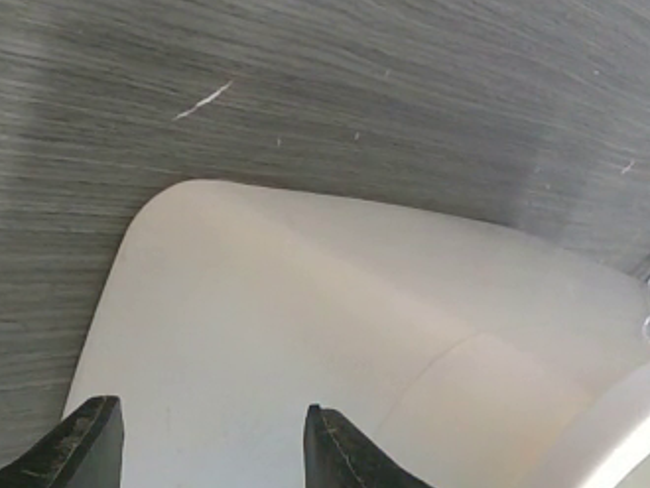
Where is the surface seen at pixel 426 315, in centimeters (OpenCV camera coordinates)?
(2.5, 1.8, 19.8)

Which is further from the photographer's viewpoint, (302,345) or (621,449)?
(302,345)

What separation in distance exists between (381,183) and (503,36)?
87 millimetres

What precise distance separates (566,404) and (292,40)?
0.17 metres

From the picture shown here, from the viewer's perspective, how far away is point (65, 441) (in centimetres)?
10.9

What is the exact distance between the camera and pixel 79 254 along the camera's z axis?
0.26m

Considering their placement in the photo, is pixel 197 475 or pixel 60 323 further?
pixel 60 323

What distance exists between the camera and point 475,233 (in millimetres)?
354

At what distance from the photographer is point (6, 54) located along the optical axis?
0.21 m

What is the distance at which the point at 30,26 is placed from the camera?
218mm

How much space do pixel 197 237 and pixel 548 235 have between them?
0.30 meters

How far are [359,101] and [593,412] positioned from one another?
0.20 m

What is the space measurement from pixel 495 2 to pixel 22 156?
22.1 cm

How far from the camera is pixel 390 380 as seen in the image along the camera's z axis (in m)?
0.18

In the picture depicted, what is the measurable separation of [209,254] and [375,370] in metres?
0.07

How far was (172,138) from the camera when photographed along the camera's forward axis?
268 millimetres

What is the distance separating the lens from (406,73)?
338 mm

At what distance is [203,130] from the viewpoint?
0.905 feet

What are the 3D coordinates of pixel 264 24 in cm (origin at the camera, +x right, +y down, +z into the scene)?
(-2.2, -7.5, 27.6)

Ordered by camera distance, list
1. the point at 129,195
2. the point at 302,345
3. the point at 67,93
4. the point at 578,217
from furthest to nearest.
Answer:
the point at 578,217, the point at 129,195, the point at 67,93, the point at 302,345

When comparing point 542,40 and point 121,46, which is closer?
point 121,46

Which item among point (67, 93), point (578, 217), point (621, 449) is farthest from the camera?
point (578, 217)

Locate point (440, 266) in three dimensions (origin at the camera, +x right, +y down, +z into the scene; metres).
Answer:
(0.035, 0.007, 0.244)
